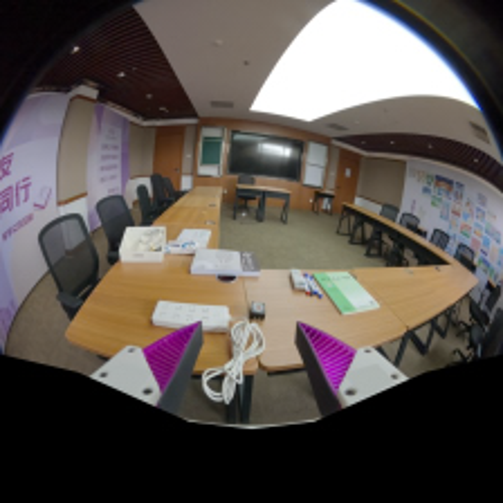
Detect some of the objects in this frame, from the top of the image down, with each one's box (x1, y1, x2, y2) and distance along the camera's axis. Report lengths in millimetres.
wooden door: [153, 126, 184, 191], 4789 mm
large black screen: [229, 132, 303, 182], 5286 mm
wooden door: [332, 148, 362, 213], 5896 mm
whiteboard: [303, 164, 326, 186], 5822 mm
black office chair: [150, 173, 175, 213], 2493 mm
black office chair: [137, 184, 159, 227], 2068 mm
black office chair: [97, 195, 135, 265], 1362 mm
black office chair: [366, 204, 400, 256], 3666 mm
black office chair: [386, 213, 420, 265], 2786 mm
white storage box: [119, 227, 166, 263], 806 mm
white book: [191, 249, 260, 276], 818 mm
green book: [314, 272, 379, 314], 746 mm
white power strip: [153, 301, 231, 332], 503 mm
white coiled cable: [202, 319, 265, 404], 489 mm

